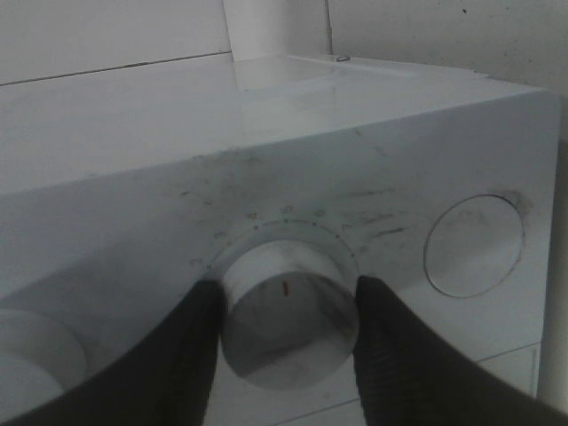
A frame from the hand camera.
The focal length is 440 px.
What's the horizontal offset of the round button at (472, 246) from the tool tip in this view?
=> right by 60mm
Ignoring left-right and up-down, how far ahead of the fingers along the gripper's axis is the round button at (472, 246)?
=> around 24mm
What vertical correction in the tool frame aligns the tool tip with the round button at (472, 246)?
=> up by 7mm
